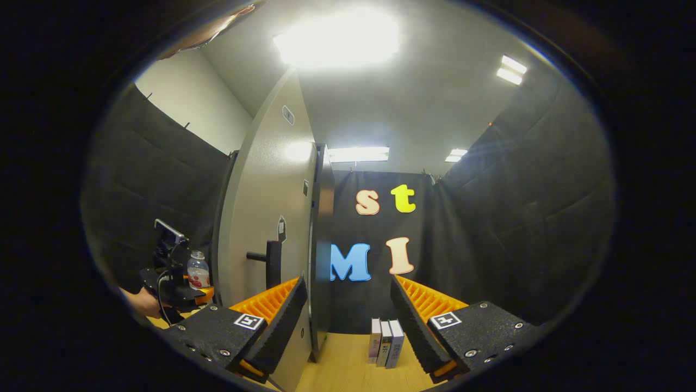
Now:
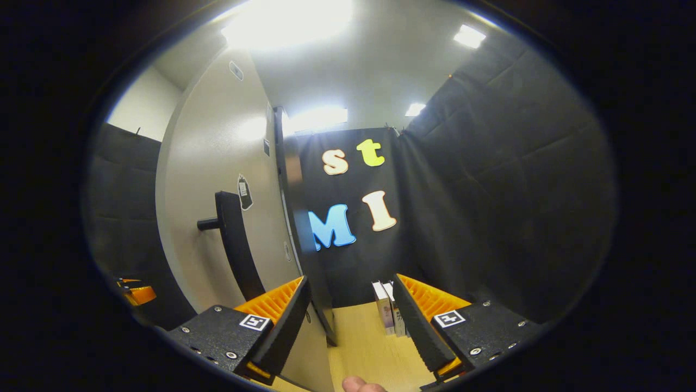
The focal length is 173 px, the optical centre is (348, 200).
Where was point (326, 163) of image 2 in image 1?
[359, 202]
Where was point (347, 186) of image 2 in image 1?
[374, 228]
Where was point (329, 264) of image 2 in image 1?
[339, 295]
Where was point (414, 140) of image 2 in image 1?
[447, 191]
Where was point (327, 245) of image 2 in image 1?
[342, 277]
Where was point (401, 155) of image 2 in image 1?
[432, 205]
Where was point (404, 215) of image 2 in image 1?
[423, 263]
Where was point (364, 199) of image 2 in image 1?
[388, 243]
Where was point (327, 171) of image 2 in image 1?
[358, 210]
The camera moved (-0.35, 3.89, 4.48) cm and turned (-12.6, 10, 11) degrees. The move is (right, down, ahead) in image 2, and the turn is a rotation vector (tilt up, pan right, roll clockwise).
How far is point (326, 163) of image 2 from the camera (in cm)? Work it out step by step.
In image 1: (359, 202)
Lens distortion: small
Corrected for the turn = (359, 202) rotated by (12.6, -10, -11) degrees = (325, 164)
Disparity in x = 325 - 326 = -1 px, too small to triangulate
Estimated depth: about 117.3 cm
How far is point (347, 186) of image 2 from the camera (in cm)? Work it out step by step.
In image 1: (374, 228)
Lens distortion: small
Corrected for the turn = (374, 228) rotated by (12.6, -10, -11) degrees = (345, 187)
Disparity in x = 345 - 347 = -2 px, too small to triangulate
Estimated depth: about 110.1 cm
